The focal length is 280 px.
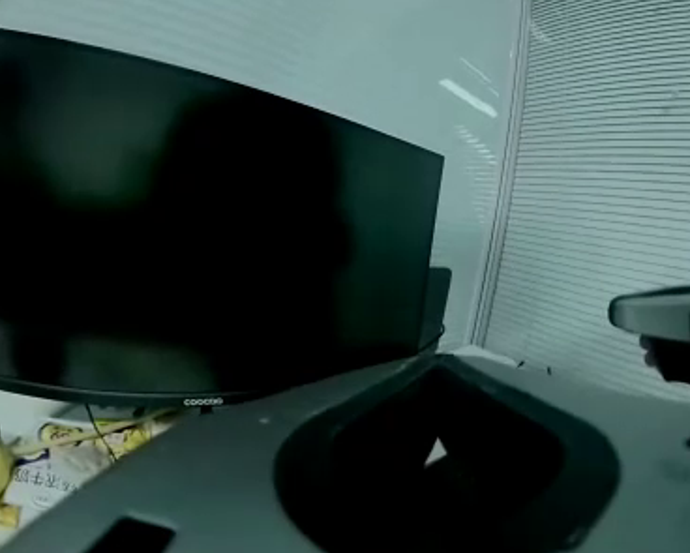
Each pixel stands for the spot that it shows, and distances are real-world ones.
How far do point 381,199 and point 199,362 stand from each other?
295mm

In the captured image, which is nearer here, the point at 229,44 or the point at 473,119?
the point at 229,44

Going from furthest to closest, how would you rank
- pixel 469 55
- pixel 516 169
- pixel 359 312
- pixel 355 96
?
pixel 516 169 > pixel 469 55 > pixel 355 96 > pixel 359 312

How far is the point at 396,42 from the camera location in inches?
19.10

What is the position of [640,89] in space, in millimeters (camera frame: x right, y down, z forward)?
(746, -470, 367)

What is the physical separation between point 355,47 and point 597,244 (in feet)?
2.481

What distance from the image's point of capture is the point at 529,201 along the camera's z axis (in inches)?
27.70

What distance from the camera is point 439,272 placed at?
0.654m

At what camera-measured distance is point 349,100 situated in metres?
0.489

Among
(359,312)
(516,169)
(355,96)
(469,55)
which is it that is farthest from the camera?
(516,169)

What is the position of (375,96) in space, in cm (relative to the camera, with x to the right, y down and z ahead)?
(4.8, -36.7, 50.8)

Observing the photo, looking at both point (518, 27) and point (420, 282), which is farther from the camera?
point (518, 27)

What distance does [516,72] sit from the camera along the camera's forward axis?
66.7 centimetres

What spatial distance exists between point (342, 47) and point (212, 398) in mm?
601

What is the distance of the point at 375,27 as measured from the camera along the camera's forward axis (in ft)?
1.494

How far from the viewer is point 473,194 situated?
72.0 centimetres

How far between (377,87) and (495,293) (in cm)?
69.8

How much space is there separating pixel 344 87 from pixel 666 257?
0.827 meters

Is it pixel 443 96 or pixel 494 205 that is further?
pixel 494 205

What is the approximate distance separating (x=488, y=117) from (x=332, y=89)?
0.508 meters

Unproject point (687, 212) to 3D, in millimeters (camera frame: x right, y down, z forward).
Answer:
(758, -105, 333)

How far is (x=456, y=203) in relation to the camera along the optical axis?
27.44 inches

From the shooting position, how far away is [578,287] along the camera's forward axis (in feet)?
1.942
